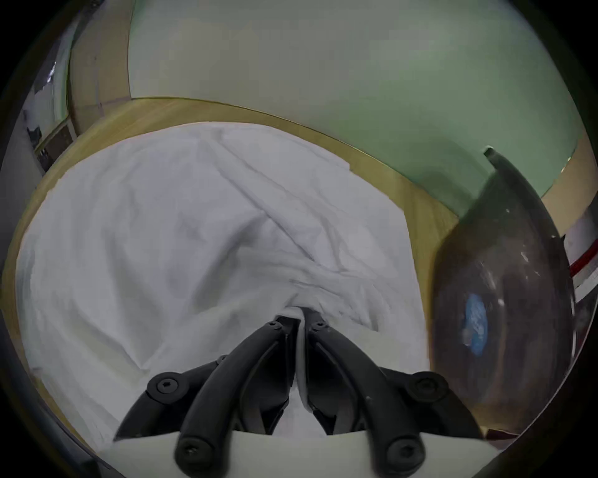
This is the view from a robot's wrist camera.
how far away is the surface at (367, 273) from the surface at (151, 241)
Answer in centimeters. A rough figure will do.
Around 21 cm.
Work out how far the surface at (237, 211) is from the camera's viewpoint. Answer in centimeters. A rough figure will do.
Estimated at 16 cm.
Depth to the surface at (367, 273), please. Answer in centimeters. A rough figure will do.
Looks like 15 cm.
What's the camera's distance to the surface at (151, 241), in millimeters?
129 mm or so.
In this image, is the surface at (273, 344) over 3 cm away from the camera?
Yes.
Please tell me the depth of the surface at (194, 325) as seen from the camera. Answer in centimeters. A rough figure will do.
It's about 11 cm away.
